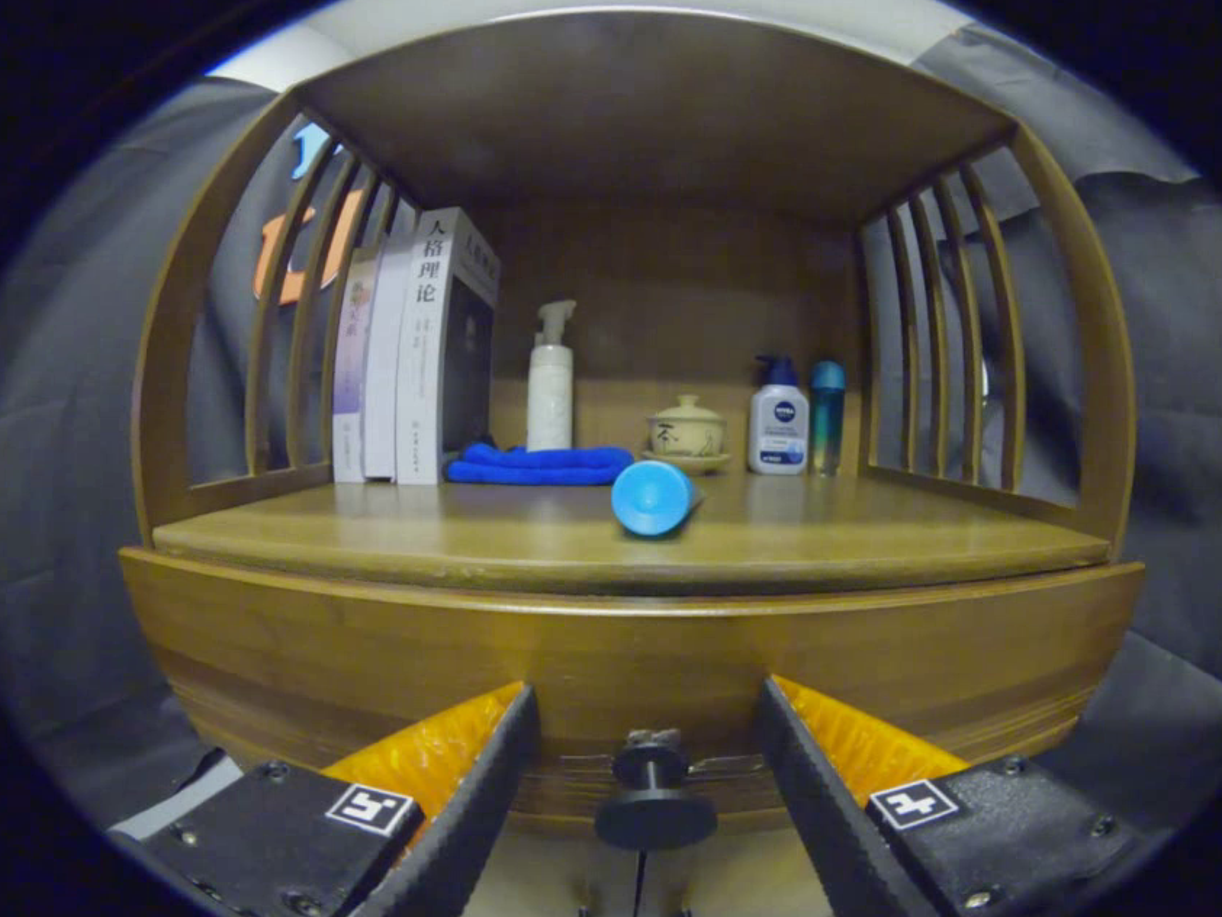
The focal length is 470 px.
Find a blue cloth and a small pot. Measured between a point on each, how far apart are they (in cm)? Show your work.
Blue cloth: pixel (566, 465), depth ≈ 34.3 cm
Small pot: pixel (682, 428), depth ≈ 40.7 cm
Difference across the image ≈ 10.1 cm
Depth difference = 40.7 − 34.3 = 6.4 cm
Total distance = √(difference across the image² + depth difference²) = √(10.1² + 6.4²) = 12.0 cm
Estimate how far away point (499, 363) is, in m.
0.453
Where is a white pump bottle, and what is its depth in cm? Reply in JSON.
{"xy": [553, 366], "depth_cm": 41.6}
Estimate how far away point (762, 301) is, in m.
0.458
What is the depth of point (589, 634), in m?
0.128
